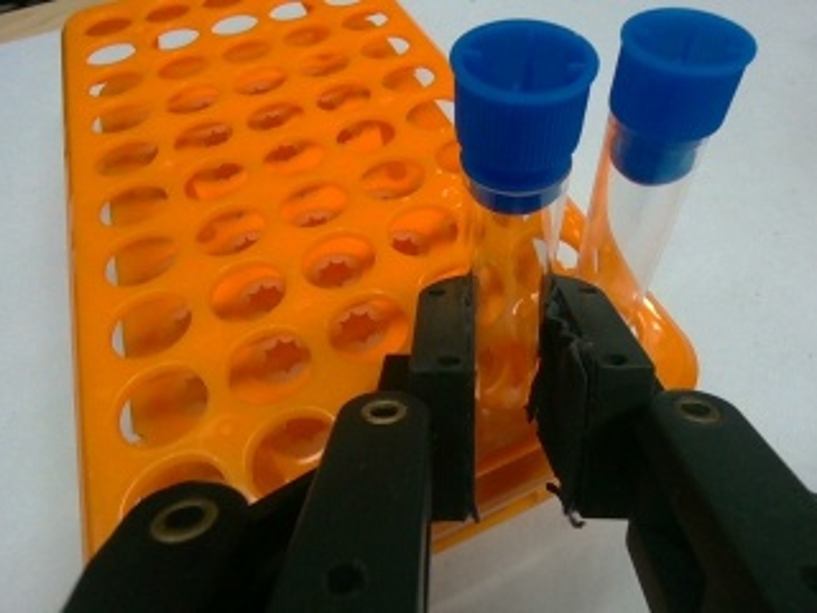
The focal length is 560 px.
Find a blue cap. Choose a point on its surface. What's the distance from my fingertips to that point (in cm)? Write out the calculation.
Where the fingertips would meet: at (502, 344), depth ≈ 11.4 cm
Blue cap: at (524, 62), depth ≈ 5.7 cm
Ahead = object depth - fingertip depth = 5.7 - 11.4 = -5.7 cm
Right of the fingertips ≈ -0.2 cm
Down from the fingertips ≈ -3.3 cm
Total distance = √(ahead² + right² + down²) = √((-5.7)² + (-0.2)² + (-3.3)²) = 6.6 cm
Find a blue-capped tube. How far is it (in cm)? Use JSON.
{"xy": [685, 49], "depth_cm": 7.4}
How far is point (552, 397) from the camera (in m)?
0.087
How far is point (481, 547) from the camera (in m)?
0.141
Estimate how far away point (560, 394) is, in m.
0.083
